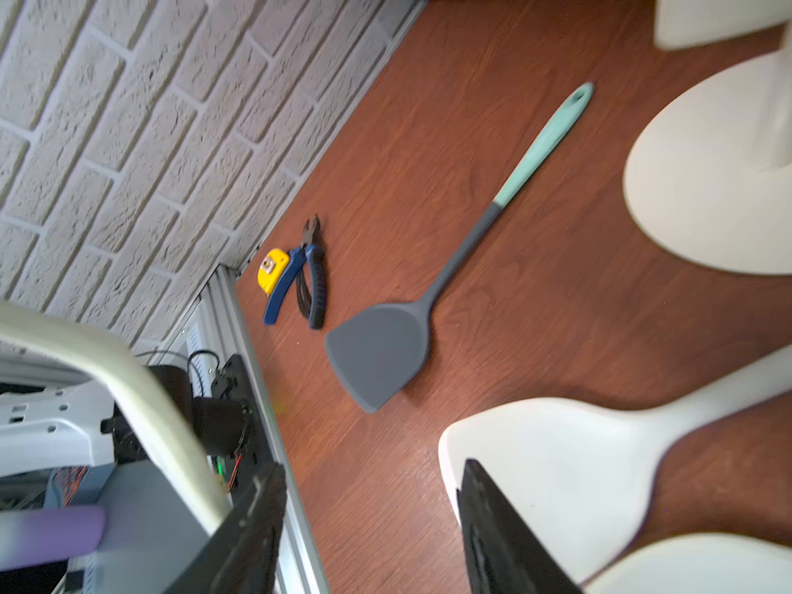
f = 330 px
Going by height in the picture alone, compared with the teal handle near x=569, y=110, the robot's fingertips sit lower.
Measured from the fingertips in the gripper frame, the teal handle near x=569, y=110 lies 159mm right, 90mm up and 245mm forward.
